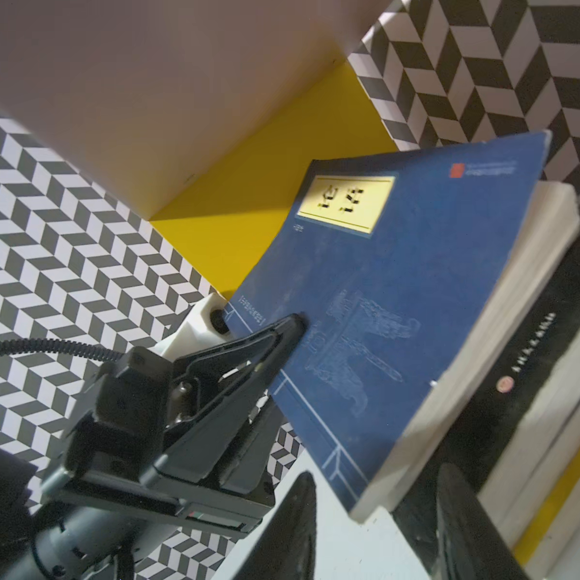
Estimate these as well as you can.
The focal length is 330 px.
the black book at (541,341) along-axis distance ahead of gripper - 45 mm
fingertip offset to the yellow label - right by 2 mm / up by 44 mm / forward by 145 mm
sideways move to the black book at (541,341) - right by 79 mm
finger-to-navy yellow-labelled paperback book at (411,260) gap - 89 mm
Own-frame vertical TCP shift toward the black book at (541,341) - up
